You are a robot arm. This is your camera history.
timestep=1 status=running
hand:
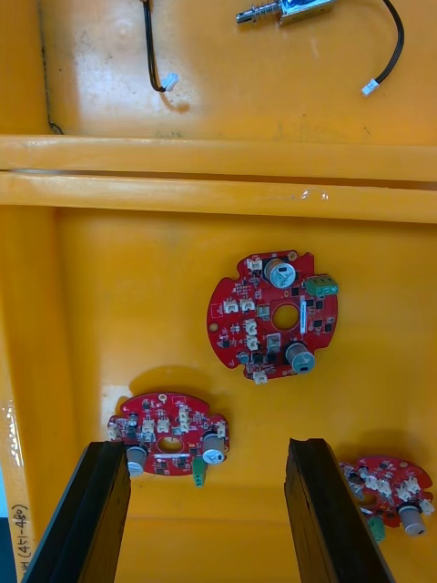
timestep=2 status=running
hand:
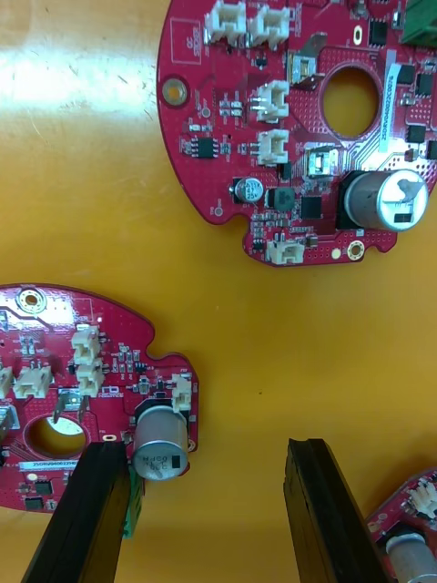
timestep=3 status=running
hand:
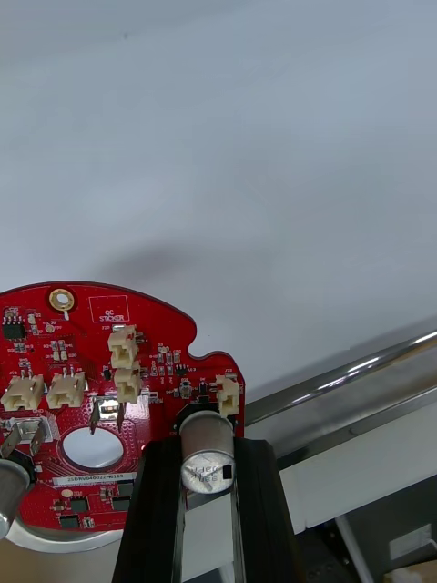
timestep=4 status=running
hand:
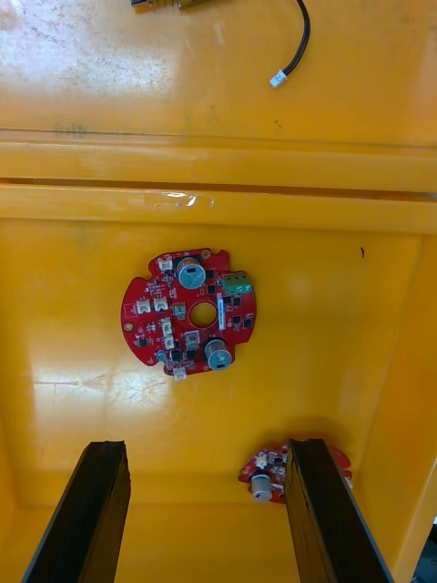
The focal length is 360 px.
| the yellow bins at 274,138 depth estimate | 21.1 cm. |
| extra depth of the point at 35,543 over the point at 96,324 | 4.3 cm. |
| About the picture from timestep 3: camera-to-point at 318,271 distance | 18.9 cm. |
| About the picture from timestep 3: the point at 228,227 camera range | 16.9 cm. |
